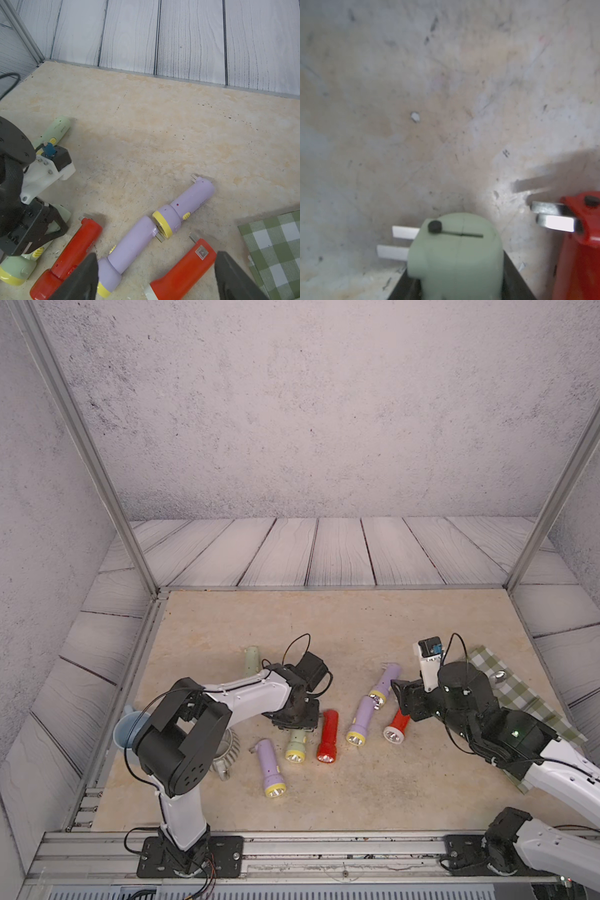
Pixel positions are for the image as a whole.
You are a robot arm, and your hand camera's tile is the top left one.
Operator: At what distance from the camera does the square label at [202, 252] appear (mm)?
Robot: About 254 mm from the camera.
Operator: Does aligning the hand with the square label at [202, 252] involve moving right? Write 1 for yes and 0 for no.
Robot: 1
